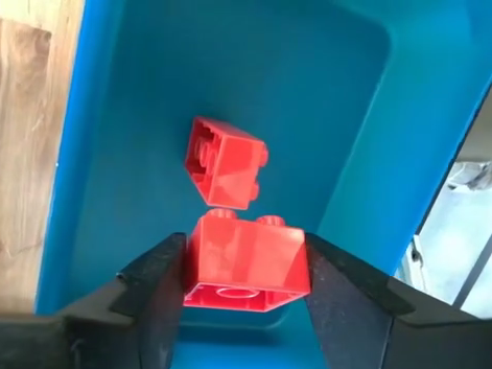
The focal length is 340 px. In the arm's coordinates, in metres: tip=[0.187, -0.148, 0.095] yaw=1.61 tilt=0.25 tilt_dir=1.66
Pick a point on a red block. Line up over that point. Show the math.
Red block: at (244, 266)
Going straight down, the gripper lands at: (247, 250)
Error right in the picture ≈ -0.007 m
Error up in the picture ≈ 0.005 m (as if seen from straight overhead; perspective puts the point's pixel below the landing spot)
Picture right, in the arm's axes = (cos(yaw), sin(yaw)) = (cos(1.61), sin(1.61)) = (-0.039, 0.999)
Picture up, in the arm's axes = (-sin(yaw), cos(yaw)) = (-0.999, -0.039)
Move = error right × picture right + error up × picture up = -0.007 × (-0.039, 0.999) + 0.005 × (-0.999, -0.039) = (-0.005, -0.007) m
Target = tip + move = (0.187, -0.148) + (-0.005, -0.007) = (0.182, -0.155) m
Distance to move = √((-0.005)² + (-0.007)²) = 0.009 m
Lined up already (within 0.02 m)? 0.009 < 0.02, so yes
